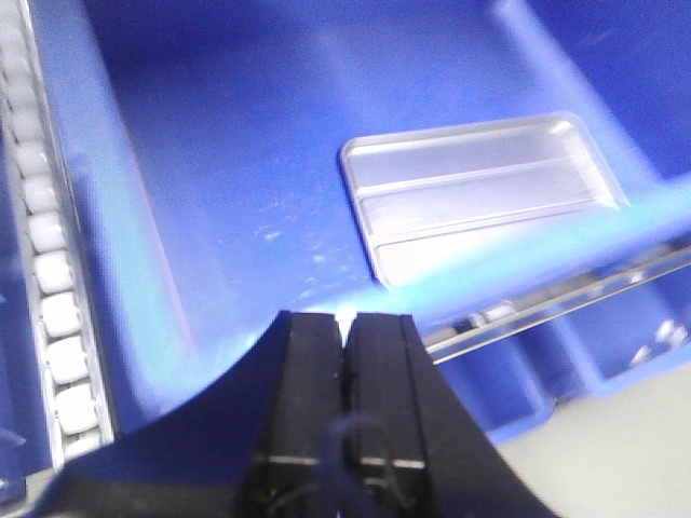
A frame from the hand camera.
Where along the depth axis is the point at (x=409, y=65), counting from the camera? 20.5 inches
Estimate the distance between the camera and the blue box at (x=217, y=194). 16.7 inches
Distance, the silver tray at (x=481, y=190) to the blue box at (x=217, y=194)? 8.8 inches
